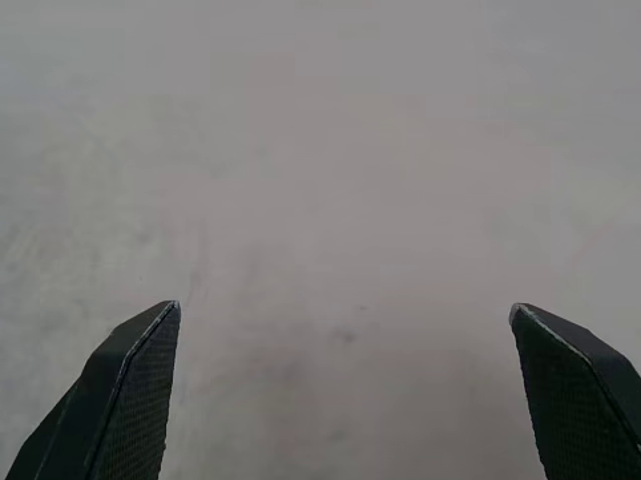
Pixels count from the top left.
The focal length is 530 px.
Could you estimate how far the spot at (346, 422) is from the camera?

14.0 cm

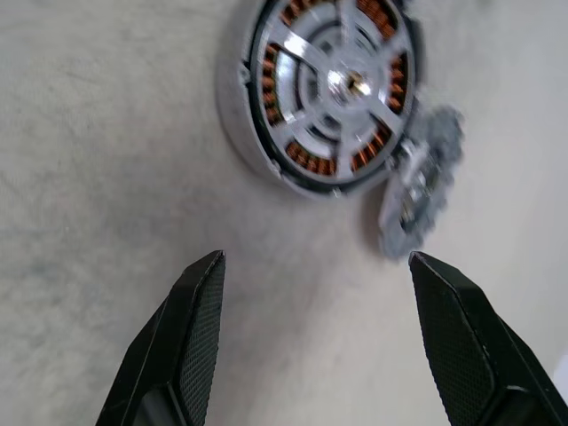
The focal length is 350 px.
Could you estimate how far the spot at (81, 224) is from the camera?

12.0 cm

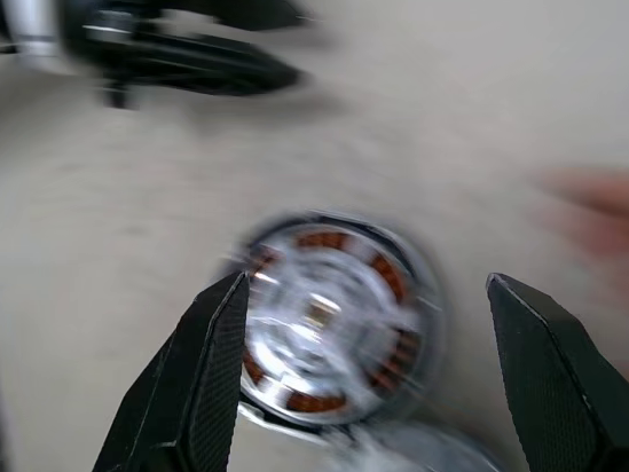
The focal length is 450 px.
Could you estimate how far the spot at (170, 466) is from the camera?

6.4 cm

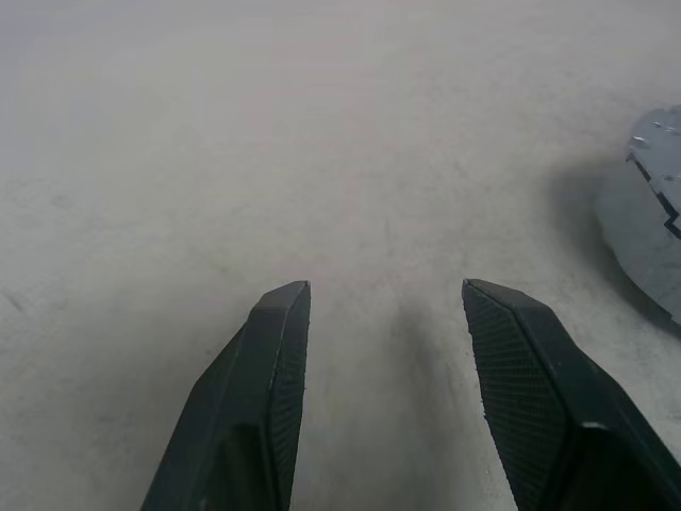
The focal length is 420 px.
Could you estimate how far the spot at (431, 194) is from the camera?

16.3 cm

